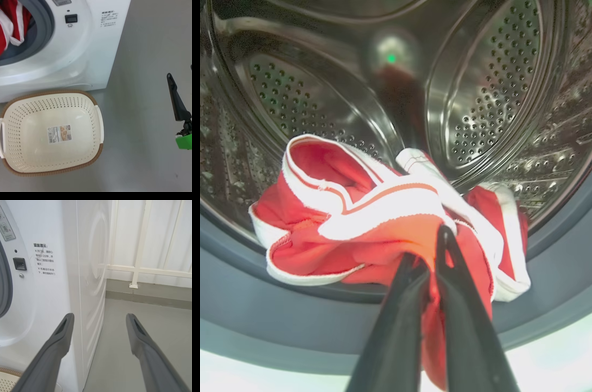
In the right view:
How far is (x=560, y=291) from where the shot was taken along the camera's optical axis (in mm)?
163

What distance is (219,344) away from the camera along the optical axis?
182mm

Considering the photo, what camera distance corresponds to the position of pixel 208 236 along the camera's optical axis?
21.9cm

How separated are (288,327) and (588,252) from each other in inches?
8.53

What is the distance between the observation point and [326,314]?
217mm

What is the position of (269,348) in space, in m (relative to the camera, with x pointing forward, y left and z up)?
(0.190, 0.088, -0.107)

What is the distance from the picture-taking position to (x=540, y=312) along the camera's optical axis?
169 mm

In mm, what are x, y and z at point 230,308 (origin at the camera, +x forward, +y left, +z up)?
(191, 113, -78)

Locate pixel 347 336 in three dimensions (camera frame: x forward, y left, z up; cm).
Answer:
(20.7, 3.8, -11.0)

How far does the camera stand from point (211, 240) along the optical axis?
0.721ft

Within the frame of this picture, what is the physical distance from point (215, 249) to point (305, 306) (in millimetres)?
82

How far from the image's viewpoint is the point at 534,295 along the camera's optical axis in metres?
0.17

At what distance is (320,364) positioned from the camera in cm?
19.9

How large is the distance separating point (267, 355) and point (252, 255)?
8.4cm

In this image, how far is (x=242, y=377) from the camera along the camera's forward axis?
0.21m

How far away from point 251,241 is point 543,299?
0.24 m
